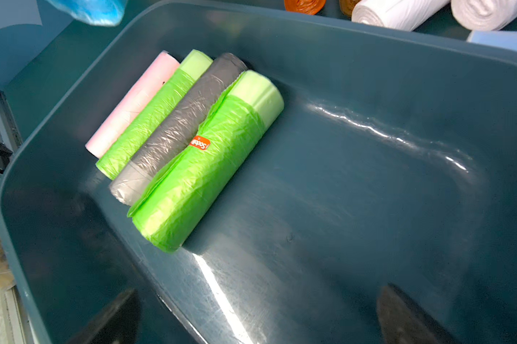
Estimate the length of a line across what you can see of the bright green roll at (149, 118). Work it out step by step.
Real span: about 14.8 cm
Edge pixels: (103, 173), (204, 54)
Apparent span = sqrt((204 - 103)^2 + (173 - 54)^2) = 156 px
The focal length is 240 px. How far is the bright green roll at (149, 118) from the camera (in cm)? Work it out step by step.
Depth = focal length * real span / apparent span = 240 * 14.8 / 156 = 22.8 cm
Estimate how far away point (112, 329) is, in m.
0.080
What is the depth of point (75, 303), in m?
0.165
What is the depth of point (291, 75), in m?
0.218
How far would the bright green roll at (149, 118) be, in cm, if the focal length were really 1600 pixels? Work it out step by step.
Depth = focal length * real span / apparent span = 1600 * 14.8 / 156 = 151.8 cm
